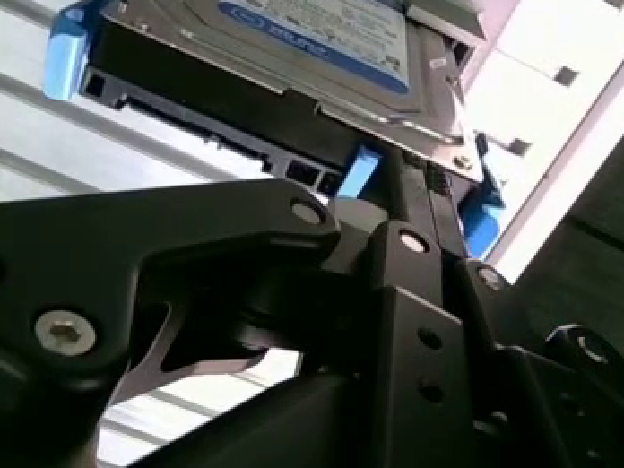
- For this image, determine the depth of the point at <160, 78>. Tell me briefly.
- The camera is 171mm from the point at <160, 78>.
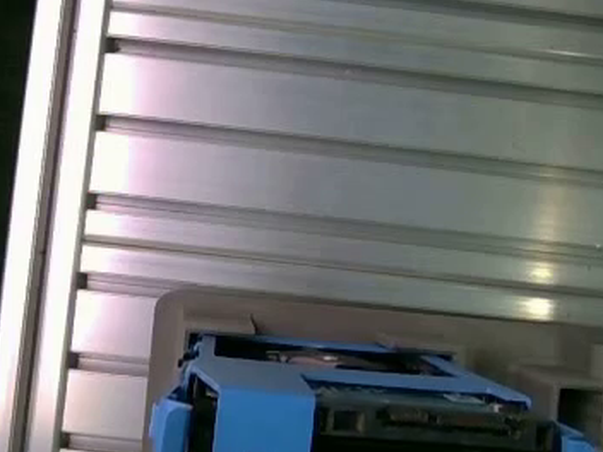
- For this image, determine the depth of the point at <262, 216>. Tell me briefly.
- The camera is 341mm from the point at <262, 216>.
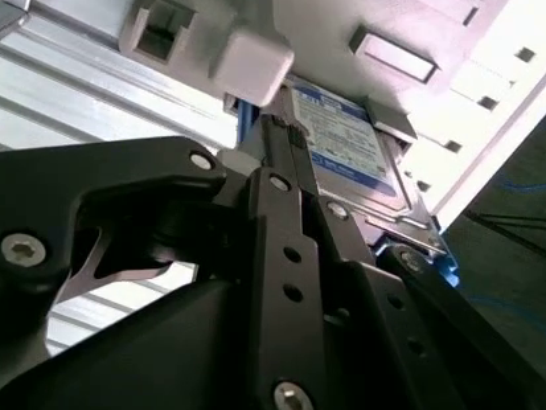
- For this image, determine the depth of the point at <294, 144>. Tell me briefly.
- The camera is 154mm from the point at <294, 144>.
